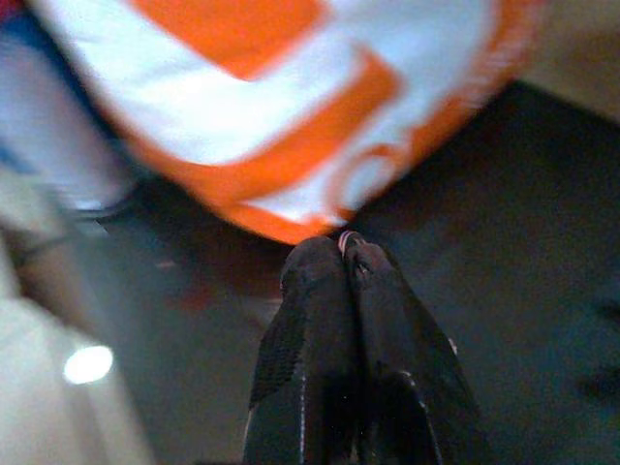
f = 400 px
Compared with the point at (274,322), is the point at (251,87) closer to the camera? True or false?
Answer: False.
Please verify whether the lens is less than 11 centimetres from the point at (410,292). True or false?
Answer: True.
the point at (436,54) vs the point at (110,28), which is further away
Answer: point at (436,54)
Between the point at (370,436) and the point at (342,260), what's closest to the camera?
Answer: point at (370,436)
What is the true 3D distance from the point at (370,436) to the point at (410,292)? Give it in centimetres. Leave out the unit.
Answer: 2.5
